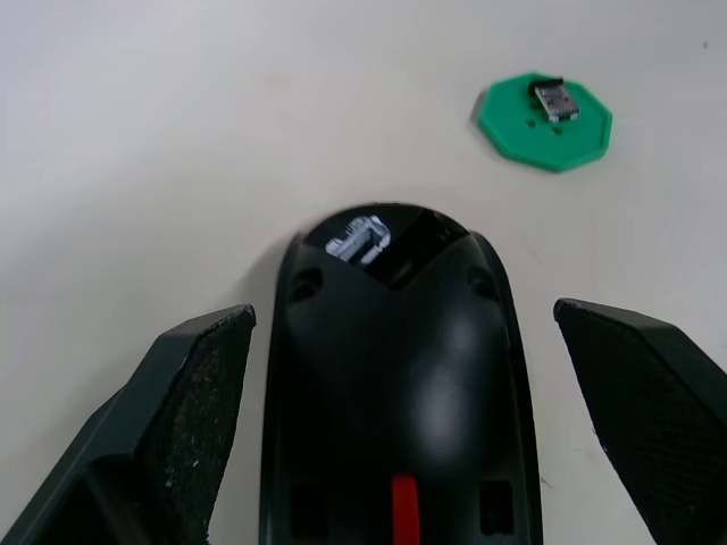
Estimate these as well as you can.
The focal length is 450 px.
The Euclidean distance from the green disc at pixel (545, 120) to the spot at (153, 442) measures 169 mm.
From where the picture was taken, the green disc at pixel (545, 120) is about 169 mm away.
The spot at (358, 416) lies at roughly 96 mm from the camera.
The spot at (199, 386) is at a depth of 69 mm.
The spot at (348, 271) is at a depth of 107 mm.
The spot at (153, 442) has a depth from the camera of 56 mm.
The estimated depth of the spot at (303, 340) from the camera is 97 mm.
